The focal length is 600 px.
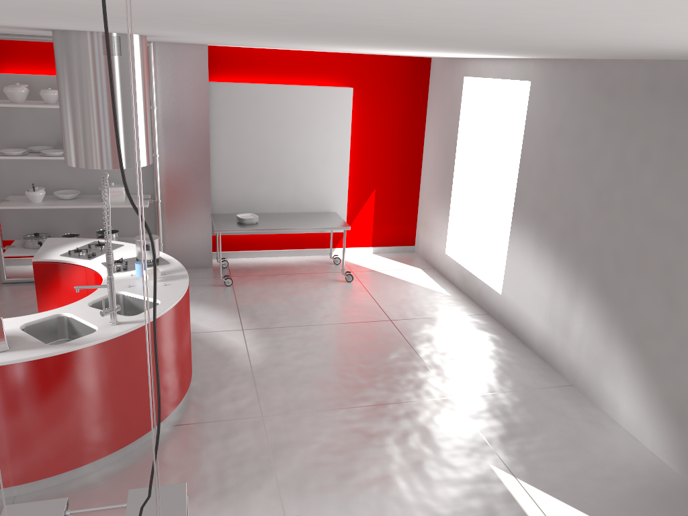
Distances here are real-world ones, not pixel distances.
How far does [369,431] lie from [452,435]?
1.93 feet

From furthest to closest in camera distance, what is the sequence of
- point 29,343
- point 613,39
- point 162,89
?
point 162,89
point 29,343
point 613,39

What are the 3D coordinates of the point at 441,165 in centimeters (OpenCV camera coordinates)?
(122, -115, 741)

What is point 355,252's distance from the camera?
815cm

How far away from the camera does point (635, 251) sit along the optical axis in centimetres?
425

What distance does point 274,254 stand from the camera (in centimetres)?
787

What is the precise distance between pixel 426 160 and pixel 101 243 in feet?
14.4

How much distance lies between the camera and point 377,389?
4787mm

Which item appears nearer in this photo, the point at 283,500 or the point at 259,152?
the point at 283,500

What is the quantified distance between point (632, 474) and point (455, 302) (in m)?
2.96

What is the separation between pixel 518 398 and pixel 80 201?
4859 millimetres

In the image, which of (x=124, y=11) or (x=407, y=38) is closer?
(x=124, y=11)

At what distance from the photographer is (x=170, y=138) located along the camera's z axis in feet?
22.1

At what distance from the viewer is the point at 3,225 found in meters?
6.66

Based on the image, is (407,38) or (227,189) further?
(227,189)

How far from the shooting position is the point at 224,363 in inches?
200

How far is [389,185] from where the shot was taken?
7988mm

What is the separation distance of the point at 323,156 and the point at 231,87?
135cm

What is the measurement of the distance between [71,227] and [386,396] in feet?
14.2

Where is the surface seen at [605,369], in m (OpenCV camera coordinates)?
(2.02, 0.87, 4.61)

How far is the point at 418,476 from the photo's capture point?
3.79m

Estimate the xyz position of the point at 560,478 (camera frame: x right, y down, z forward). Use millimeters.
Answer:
(1392, 1422, 3839)

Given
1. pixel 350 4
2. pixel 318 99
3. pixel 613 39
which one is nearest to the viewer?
pixel 350 4
